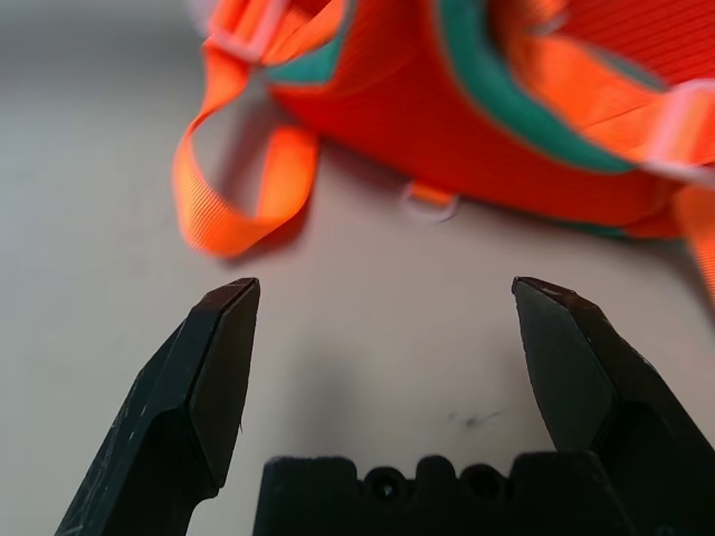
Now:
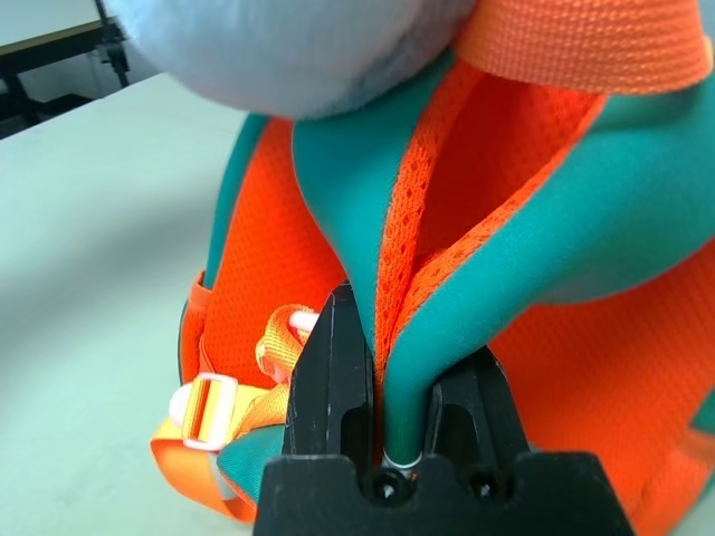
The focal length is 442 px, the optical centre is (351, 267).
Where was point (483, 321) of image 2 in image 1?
moved
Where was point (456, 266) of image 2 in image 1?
moved
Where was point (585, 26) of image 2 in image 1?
out of view
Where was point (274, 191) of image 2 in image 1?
out of view
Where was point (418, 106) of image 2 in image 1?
out of view
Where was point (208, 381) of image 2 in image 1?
out of view
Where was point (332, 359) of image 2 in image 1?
on the gripper
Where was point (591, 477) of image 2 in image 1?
on the gripper
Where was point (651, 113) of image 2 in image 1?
out of view
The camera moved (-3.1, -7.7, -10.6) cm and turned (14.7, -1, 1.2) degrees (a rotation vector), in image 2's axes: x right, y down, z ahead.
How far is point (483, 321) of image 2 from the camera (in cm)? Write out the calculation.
In image 1: it moved, so can't triangulate
Estimated depth ≈ 7.8 cm
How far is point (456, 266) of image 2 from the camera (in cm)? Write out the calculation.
In image 1: it moved, so can't triangulate
Estimated depth ≈ 8.1 cm
